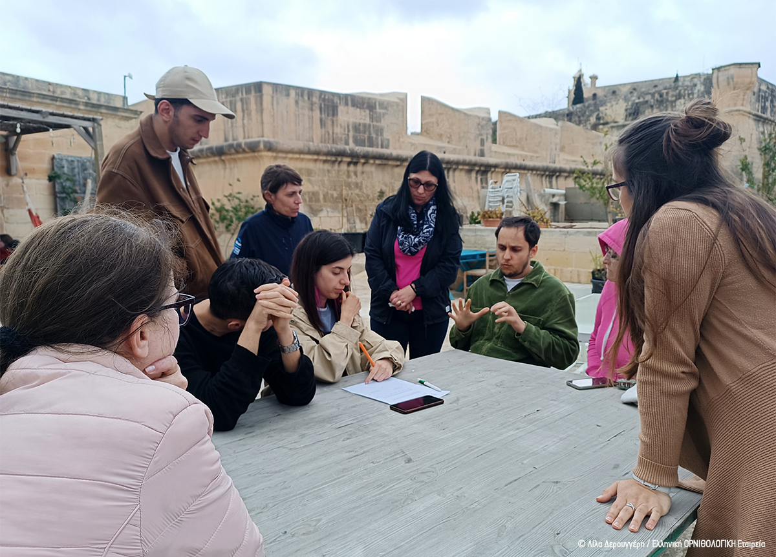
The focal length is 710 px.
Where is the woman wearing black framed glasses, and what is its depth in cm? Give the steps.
Position in the image: (414, 258)
Edge pixels: (410, 357), (424, 150)
Size in pixels = √((424 - 410)² + (357 - 150)²) = 207 px
True size ≈ 86.2 cm
Depth = focal length × true size / size in pixels = 710 × 86.2 / 207 = 295.7 cm
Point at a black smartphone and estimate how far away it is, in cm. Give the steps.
Position in the image: (416, 404)
Edge pixels: (391, 409), (442, 399)
Size in pixels = √((442 - 391)² + (409 - 399)²) = 52 px
True size ≈ 14.1 cm
Depth = focal length × true size / size in pixels = 710 × 14.1 / 52 = 192.5 cm
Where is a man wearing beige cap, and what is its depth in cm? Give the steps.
Position in the image: (170, 168)
Edge pixels: (165, 73), (185, 293)
Size in pixels = √((185 - 165)² + (293 - 73)²) = 221 px
True size ≈ 70.3 cm
Depth = focal length × true size / size in pixels = 710 × 70.3 / 221 = 225.9 cm
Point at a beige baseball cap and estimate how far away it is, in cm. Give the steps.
Position in the image: (190, 90)
Edge pixels: (160, 77), (233, 112)
Size in pixels = √((233 - 160)² + (112 - 77)²) = 81 px
True size ≈ 26.1 cm
Depth = focal length × true size / size in pixels = 710 × 26.1 / 81 = 228.8 cm
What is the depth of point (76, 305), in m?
1.14
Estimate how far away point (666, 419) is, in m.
1.40
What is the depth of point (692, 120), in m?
1.41
